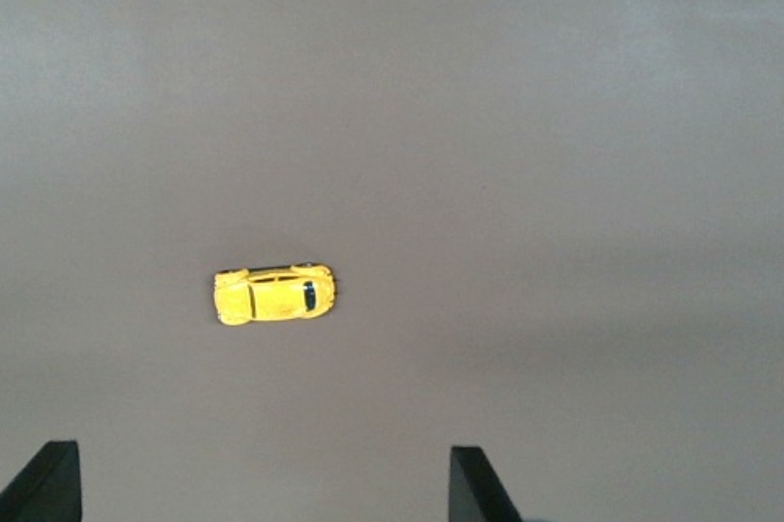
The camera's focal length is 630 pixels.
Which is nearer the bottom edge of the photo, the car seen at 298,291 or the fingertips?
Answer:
The fingertips.
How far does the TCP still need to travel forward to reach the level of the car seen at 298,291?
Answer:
Approximately 14.5 inches.
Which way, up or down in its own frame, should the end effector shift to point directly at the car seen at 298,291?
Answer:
Down.
